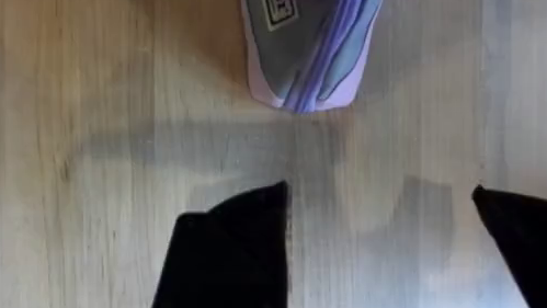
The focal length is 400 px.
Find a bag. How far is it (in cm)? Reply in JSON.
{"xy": [309, 25], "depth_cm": 20.8}
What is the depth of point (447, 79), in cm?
29.2
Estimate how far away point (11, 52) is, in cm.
25.8
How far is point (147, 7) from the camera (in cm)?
26.8
